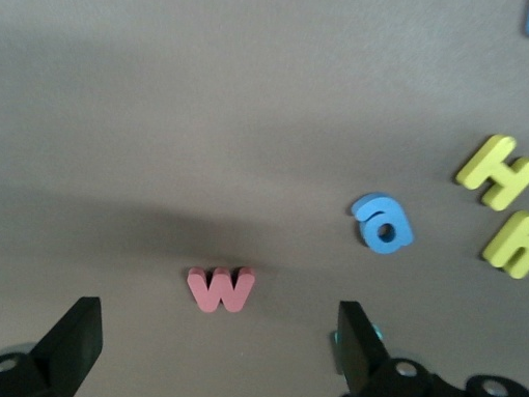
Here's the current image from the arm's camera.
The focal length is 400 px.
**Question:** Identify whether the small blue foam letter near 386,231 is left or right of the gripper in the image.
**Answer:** right

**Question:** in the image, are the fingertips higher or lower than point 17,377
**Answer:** higher

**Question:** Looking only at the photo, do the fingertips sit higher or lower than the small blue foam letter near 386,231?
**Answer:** lower

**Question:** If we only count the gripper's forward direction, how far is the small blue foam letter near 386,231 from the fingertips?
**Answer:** ~59mm

